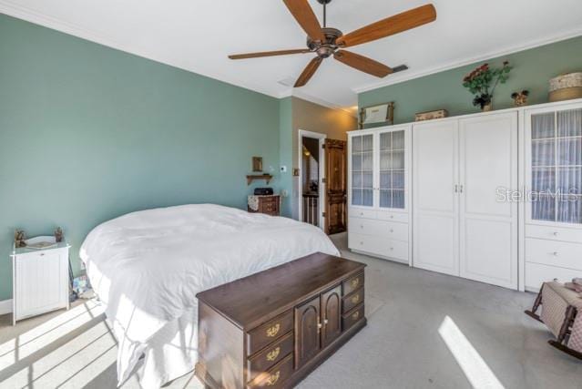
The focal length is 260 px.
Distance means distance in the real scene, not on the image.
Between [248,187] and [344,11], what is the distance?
114 inches

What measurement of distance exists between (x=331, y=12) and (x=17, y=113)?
126 inches

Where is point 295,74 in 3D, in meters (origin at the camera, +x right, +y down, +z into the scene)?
(0.07, -1.85, 3.97)

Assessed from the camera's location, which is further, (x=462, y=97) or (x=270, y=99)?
(x=270, y=99)

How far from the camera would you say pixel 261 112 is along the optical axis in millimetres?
4695

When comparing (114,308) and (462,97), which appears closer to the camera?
(114,308)

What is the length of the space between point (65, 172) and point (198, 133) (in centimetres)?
162

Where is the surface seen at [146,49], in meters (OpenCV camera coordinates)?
(-1.80, -1.80, 3.20)

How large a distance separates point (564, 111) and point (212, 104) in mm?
4274

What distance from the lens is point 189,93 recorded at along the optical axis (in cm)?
370

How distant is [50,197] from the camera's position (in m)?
2.68

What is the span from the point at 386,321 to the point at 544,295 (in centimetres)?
133

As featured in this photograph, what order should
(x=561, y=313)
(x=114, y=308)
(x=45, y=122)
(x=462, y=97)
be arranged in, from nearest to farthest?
1. (x=114, y=308)
2. (x=561, y=313)
3. (x=45, y=122)
4. (x=462, y=97)

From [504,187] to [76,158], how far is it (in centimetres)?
482

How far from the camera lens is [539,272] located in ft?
9.16

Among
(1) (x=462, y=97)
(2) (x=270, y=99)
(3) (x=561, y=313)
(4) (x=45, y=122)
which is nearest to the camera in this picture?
(3) (x=561, y=313)

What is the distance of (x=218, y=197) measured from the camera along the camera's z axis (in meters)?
4.08

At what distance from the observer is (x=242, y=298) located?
158 centimetres

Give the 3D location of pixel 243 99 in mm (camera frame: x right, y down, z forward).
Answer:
(-806, -1613, 4387)

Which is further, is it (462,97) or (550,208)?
(462,97)

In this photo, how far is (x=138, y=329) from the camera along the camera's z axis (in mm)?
1462

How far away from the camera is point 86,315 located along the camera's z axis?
95.3 inches

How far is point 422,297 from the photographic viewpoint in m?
2.79
